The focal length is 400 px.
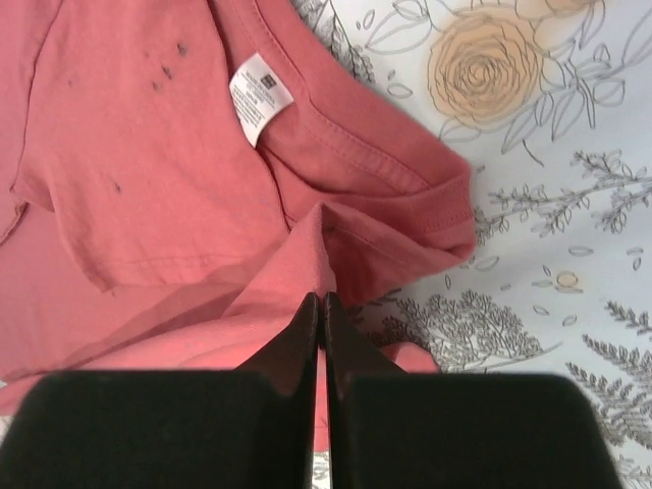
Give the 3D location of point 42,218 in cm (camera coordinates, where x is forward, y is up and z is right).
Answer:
(30.8, 2.4, -22.1)

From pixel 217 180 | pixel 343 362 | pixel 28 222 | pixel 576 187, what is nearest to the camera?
pixel 343 362

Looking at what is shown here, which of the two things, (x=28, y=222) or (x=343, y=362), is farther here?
(x=28, y=222)

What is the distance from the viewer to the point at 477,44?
0.461 ft

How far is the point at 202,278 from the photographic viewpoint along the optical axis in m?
0.260

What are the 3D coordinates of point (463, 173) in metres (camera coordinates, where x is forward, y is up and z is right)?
(0.161, 0.030, 0.055)

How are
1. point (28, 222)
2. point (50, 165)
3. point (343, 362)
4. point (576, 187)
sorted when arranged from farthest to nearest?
point (28, 222), point (50, 165), point (576, 187), point (343, 362)

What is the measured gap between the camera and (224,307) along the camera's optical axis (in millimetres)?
261

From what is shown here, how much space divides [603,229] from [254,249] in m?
0.162

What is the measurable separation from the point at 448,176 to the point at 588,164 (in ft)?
0.162

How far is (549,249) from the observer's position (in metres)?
0.164

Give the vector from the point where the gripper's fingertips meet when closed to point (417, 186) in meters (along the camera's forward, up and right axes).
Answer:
(0.022, 0.046, 0.040)

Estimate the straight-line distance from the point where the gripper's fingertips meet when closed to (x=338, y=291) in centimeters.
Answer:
5.5

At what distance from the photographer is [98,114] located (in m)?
0.224

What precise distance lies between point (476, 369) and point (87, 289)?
303 millimetres

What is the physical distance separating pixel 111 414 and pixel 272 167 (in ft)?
0.552

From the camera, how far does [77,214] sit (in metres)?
0.270

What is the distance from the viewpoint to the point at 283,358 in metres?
0.086

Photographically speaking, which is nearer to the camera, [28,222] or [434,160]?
[434,160]

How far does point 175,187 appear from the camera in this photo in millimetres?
225

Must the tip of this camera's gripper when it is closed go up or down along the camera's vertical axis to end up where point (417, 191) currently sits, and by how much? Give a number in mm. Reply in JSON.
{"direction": "up", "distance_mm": 44}

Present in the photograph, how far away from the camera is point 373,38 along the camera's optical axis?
15.3 cm

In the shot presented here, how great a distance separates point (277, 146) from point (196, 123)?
0.045 metres

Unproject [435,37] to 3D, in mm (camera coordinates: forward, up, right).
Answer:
(145, 77, 40)

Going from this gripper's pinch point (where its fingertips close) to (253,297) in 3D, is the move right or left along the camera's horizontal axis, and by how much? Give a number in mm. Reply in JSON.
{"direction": "left", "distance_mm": 37}

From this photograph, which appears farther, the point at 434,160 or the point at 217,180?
the point at 217,180

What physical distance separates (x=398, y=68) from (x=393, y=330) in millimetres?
131
